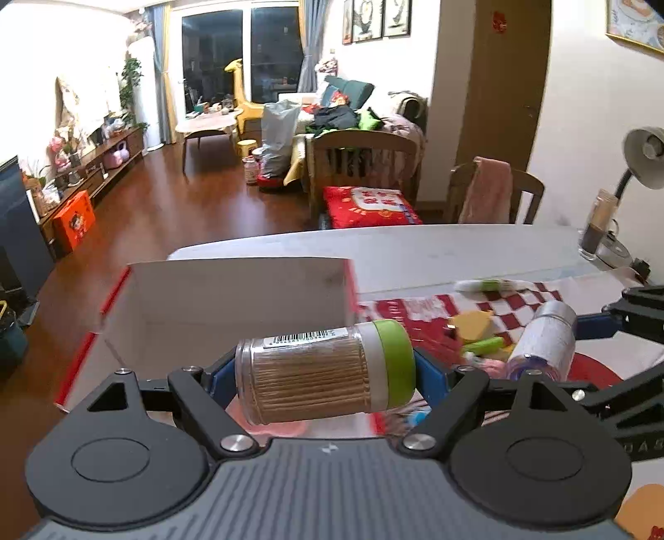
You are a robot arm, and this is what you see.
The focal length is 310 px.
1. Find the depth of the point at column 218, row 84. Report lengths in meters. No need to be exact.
Its depth is about 3.74 meters.
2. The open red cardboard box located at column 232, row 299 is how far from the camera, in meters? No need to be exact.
0.37 meters or so.
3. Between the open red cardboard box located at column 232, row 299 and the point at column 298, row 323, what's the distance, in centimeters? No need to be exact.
~9 centimeters
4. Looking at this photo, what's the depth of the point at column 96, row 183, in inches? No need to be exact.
Depth: 88 inches.
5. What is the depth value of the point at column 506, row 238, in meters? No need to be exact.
I'd estimate 0.61 meters.
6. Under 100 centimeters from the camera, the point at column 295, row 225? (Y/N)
N
